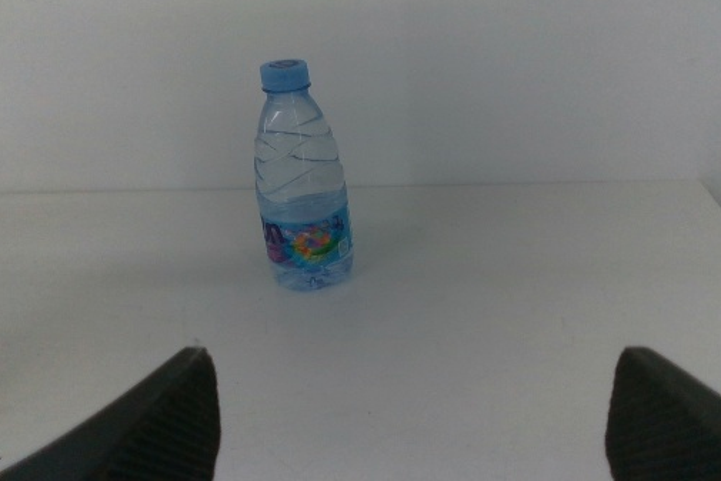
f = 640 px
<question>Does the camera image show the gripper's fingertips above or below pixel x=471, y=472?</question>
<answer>Above.</answer>
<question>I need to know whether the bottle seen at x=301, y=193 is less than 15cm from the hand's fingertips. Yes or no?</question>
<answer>No.</answer>
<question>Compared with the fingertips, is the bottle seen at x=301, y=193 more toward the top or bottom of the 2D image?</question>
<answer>Top.</answer>
